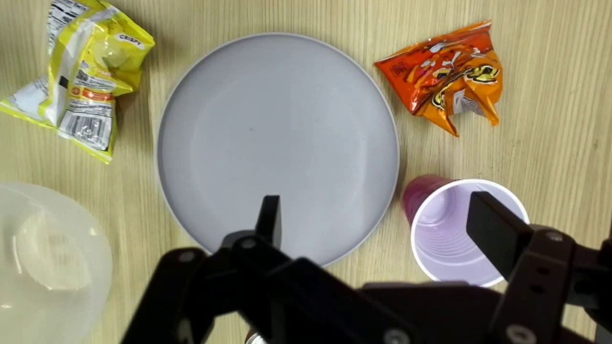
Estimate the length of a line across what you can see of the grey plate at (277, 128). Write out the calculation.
Real size ~ 26.3 cm
Edges: (159, 132), (398, 160)
Size in pixels = sqrt((398 - 159)**2 + (160 - 132)**2) = 241 px
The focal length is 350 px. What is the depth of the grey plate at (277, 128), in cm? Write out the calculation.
Distance from the camera = focal length * real size / size in pixels = 350 * 26.3 / 241 = 38.2 cm
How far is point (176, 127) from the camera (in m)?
0.386
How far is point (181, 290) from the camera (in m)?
0.090
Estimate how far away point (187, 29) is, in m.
0.378
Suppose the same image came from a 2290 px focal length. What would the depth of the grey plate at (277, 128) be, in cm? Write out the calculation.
Distance from the camera = focal length * real size / size in pixels = 2290 * 26.3 / 241 = 249.9 cm
